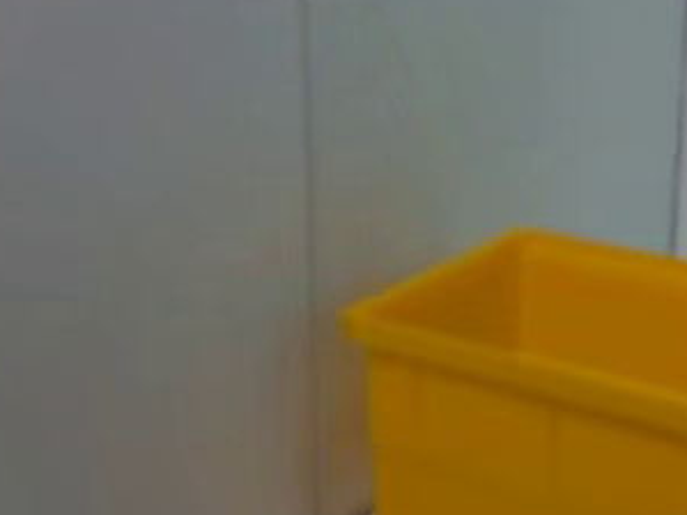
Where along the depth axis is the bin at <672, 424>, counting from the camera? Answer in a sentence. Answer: The bin at <672, 424> sits about 475 mm away.
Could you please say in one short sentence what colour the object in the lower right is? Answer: It is a yellow-orange colour.
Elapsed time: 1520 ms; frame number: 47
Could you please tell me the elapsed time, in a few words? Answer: 1520 ms
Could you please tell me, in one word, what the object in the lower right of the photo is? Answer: Bin
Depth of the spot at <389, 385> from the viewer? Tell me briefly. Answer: Looks like 554 mm.
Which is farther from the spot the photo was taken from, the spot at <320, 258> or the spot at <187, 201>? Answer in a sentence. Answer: The spot at <320, 258> is more distant.
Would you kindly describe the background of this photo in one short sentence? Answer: The background is a plain grey surface with thin, dark vertical lines.
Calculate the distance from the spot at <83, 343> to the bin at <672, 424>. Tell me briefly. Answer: ~201 mm
